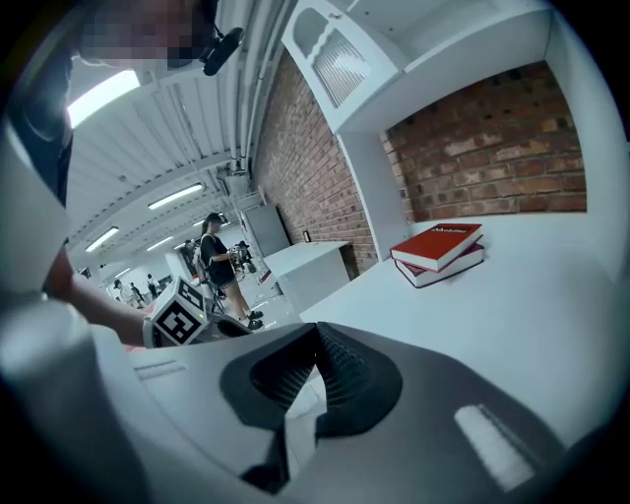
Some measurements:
the spot at pixel (244, 215) distance to camera: 7 ft
the spot at pixel (197, 148) z-depth: 6 ft
the spot at pixel (232, 178) or the spot at pixel (295, 153) in front: The spot at pixel (295, 153)
the spot at pixel (247, 320) distance to camera: 6 ft
measured depth of the spot at pixel (189, 215): 11 ft
depth of the spot at pixel (196, 195): 10 ft
